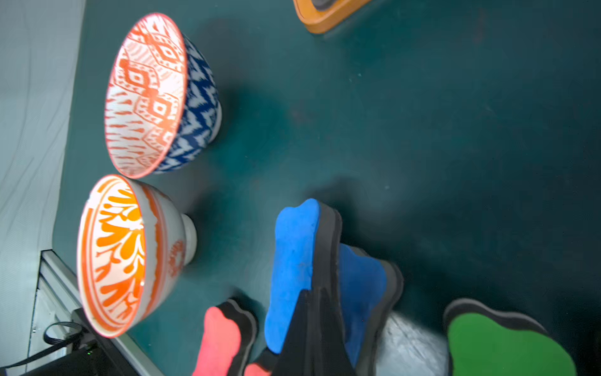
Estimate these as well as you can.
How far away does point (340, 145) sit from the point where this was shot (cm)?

Looks like 14.5 cm.

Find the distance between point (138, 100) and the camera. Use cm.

It's about 20.0 cm away.

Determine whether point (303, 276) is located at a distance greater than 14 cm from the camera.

nope

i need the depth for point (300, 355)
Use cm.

About 6.1 cm.

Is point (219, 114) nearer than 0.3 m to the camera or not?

yep

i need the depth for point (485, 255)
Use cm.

Somewhere near 10.5 cm.

